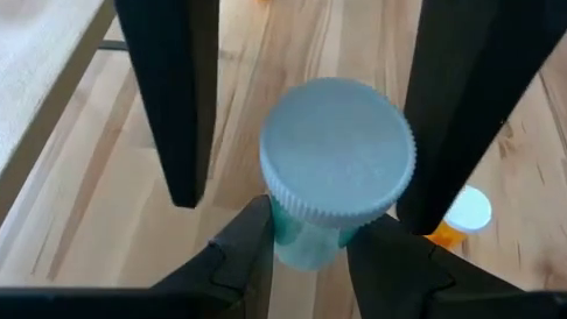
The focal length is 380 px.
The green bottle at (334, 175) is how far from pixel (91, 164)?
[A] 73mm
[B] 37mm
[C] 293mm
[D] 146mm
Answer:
C
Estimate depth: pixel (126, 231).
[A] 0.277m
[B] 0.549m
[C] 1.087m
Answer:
A
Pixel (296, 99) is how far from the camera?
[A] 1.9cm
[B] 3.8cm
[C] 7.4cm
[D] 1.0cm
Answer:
C
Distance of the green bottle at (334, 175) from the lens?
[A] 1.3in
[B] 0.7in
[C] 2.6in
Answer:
C
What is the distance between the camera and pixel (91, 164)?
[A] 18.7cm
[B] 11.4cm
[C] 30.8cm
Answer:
C
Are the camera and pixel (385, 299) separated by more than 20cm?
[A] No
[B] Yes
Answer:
A
